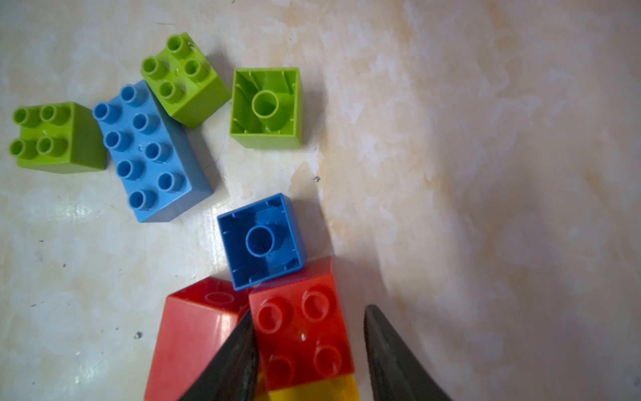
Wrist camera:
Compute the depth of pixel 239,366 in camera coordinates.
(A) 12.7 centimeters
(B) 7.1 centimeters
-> B
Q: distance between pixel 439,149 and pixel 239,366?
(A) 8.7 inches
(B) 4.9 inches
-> B
